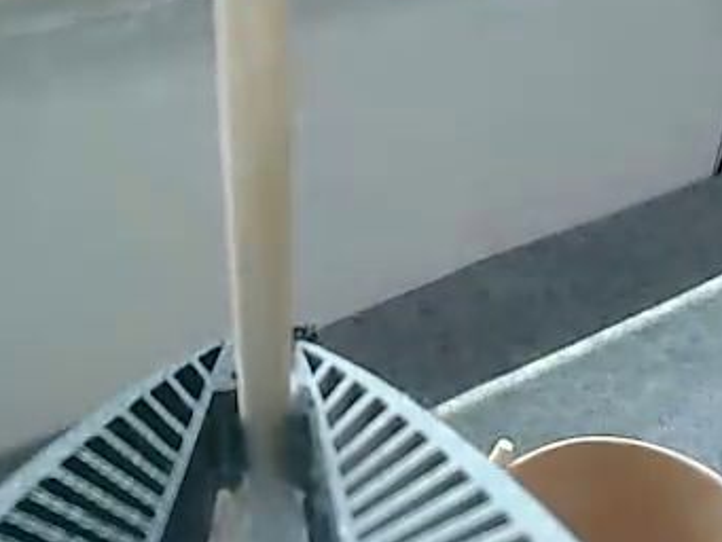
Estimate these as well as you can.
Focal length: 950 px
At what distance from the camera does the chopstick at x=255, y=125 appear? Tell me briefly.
The camera is 10.6 centimeters from the chopstick at x=255, y=125.
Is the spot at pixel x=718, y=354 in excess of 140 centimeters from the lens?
Nope
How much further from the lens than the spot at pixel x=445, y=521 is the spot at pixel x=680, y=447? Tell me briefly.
That's about 41.6 centimeters.
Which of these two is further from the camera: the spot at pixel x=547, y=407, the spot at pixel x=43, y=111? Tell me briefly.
I'd go with the spot at pixel x=547, y=407.
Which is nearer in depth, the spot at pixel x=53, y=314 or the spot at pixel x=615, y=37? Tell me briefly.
The spot at pixel x=53, y=314.
